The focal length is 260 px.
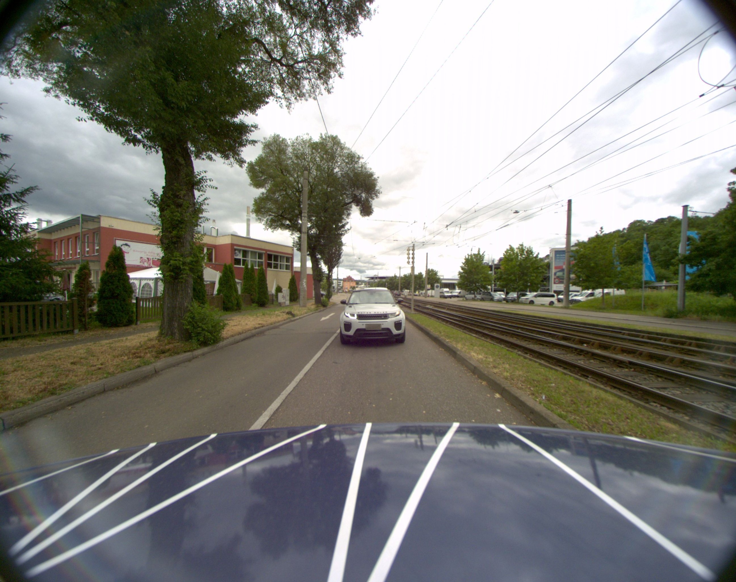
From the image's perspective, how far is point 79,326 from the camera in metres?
8.53

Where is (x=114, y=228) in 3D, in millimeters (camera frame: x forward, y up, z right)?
(20247, 5119, -20008)

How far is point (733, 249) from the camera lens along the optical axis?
15.8 metres

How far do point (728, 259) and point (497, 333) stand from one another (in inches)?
710

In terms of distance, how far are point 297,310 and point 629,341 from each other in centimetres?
1765

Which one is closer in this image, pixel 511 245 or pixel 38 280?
pixel 38 280

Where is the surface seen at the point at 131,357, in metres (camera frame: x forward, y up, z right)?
(5.54, -1.35, -5.09)

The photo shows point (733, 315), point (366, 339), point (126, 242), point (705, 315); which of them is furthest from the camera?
point (126, 242)

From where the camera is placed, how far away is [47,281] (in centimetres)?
824

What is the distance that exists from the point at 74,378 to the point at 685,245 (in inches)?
1189

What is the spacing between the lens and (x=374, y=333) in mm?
6870

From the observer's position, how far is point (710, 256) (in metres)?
16.5

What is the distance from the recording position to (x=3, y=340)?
6.67 m

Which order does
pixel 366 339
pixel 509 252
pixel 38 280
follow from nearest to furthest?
pixel 366 339, pixel 38 280, pixel 509 252

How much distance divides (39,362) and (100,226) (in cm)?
2081

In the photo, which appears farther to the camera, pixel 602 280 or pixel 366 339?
pixel 602 280

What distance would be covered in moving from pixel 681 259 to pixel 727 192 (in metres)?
4.87

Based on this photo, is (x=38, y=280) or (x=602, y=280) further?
(x=602, y=280)

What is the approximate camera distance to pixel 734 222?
12.2 metres

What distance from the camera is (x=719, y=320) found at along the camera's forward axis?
15882mm

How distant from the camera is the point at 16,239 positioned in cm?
796

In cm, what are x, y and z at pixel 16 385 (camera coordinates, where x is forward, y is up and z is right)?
(408, -144, -558)

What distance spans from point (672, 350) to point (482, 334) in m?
5.74
